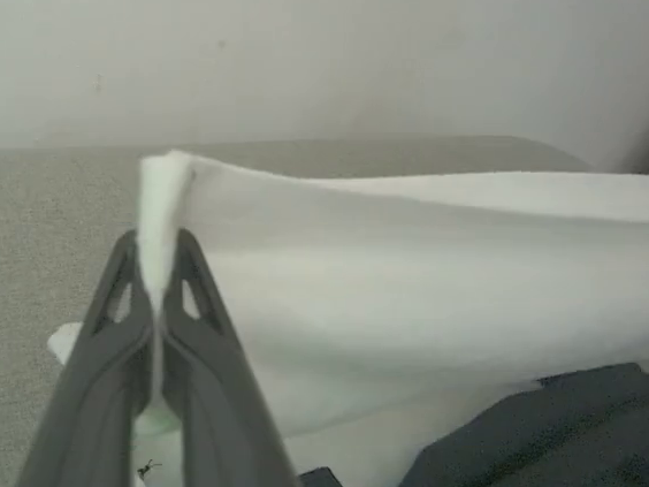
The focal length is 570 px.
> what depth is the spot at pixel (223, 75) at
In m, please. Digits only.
0.591
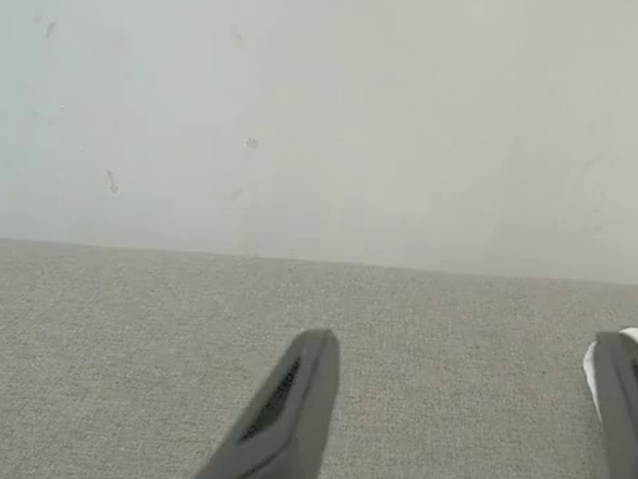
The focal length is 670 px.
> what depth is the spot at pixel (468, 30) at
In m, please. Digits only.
0.518
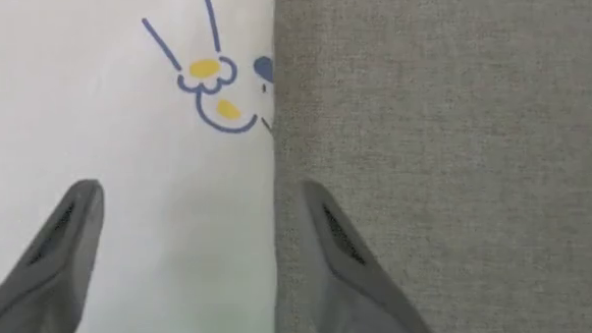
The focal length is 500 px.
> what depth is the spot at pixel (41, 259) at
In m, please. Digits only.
0.082
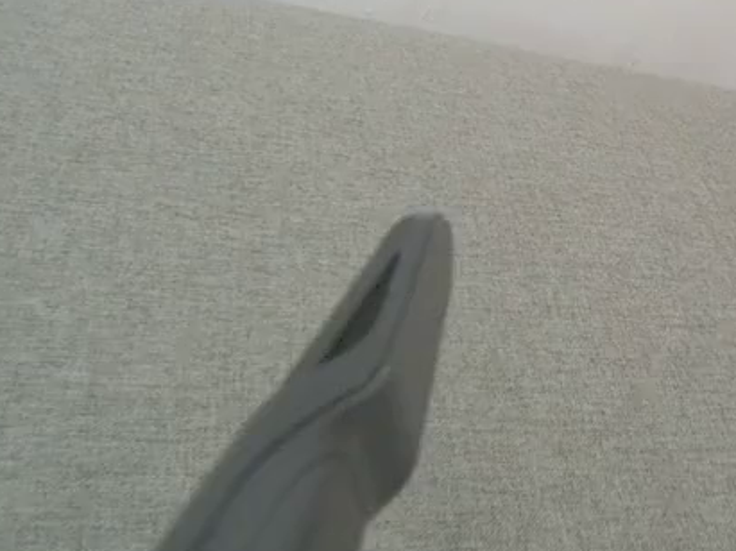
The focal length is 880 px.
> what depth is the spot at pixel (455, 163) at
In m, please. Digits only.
0.318
